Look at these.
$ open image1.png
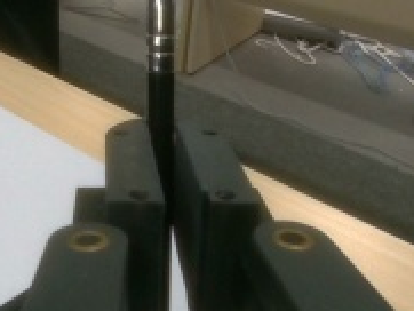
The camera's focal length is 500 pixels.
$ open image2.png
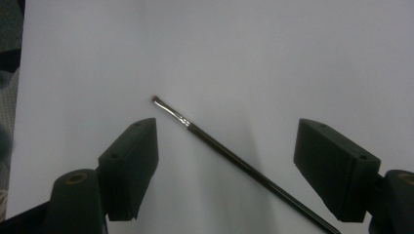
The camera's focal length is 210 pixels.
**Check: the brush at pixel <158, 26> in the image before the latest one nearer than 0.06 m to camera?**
No.

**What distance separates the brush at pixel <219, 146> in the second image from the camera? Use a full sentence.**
The brush at pixel <219, 146> in the second image has a depth from the camera of 0.143 m.

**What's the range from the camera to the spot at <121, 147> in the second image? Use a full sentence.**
The image puts the spot at <121, 147> in the second image at a depth of 0.073 m.

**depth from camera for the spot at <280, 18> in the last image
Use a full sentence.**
Along the camera's viewing axis, the spot at <280, 18> in the last image is 0.169 m out.

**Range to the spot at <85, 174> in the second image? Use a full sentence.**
The camera is separated from the spot at <85, 174> in the second image by 0.067 m.

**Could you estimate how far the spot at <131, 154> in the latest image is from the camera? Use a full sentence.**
The camera is separated from the spot at <131, 154> in the latest image by 0.071 m.

